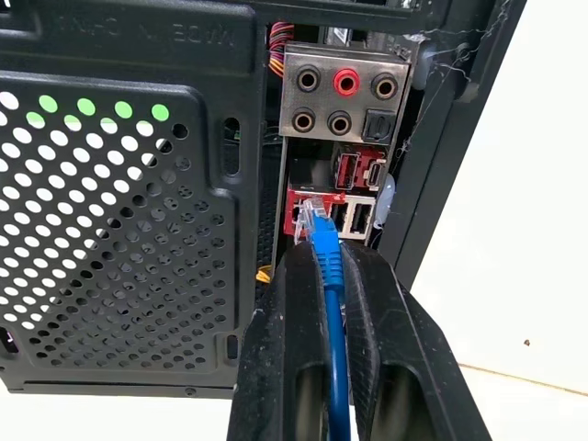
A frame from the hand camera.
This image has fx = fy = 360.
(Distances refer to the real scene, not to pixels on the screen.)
I'd like to know the distance between point (x=23, y=386) and point (x=123, y=205). Reply in plain English.
13.0 cm or so.
If I'm looking through this camera, how far away is point (x=123, y=205)? Reply in plain English.
Depth: 12.6 cm.
What's the straight distance from point (x=130, y=136) over to point (x=548, y=231)? Reply in plain English.
~24.0 cm
Is point (x=23, y=386) farther from the camera than point (x=116, y=296)?
Yep
What distance separates point (x=377, y=261) from the camera? Reply in plain English.
Looks like 7.8 cm.
Compared with point (x=392, y=229), is point (x=548, y=231) farther from the camera?
Yep
